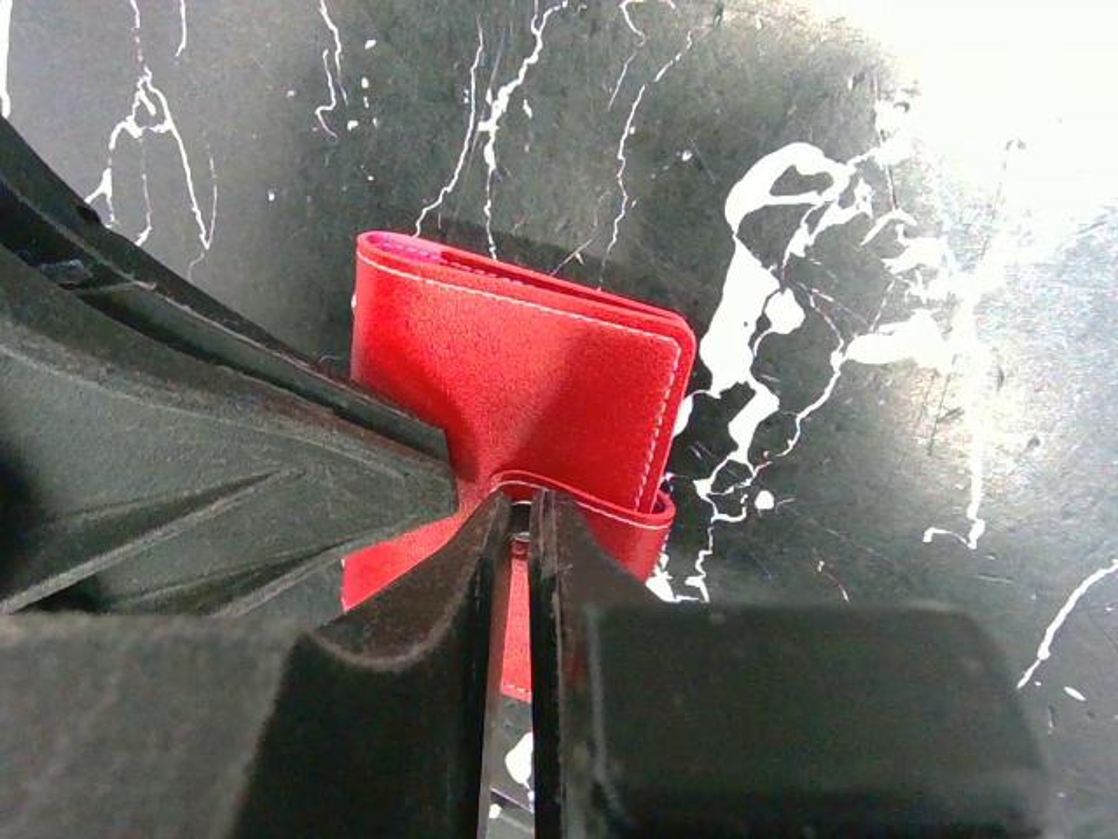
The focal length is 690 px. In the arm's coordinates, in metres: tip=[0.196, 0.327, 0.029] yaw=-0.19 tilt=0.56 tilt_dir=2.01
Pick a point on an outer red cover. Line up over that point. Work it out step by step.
Outer red cover: at (552, 380)
Where the gripper would land: (527, 497)
Gap right in the picture ≈ 0.005 m
Gap up in the picture ≈ 0.027 m
Picture right, in the arm's axes = (cos(yaw), sin(yaw)) = (cos(-0.19), sin(-0.19)) = (0.982, -0.189)
Picture up, in the arm's axes = (-sin(yaw), cos(yaw)) = (0.189, 0.982)
Move = gap right × picture right + gap up × picture up = 0.005 × (0.982, -0.189) + 0.027 × (0.189, 0.982) = (0.010, 0.026) m
Target = tip + move = (0.196, 0.327) + (0.010, 0.026) = (0.206, 0.353) m
Length of the move = √(0.010² + 0.026²) = 0.028 m
Lined up before moving (within 0.02 m)? 0.028 ≥ 0.02, so no
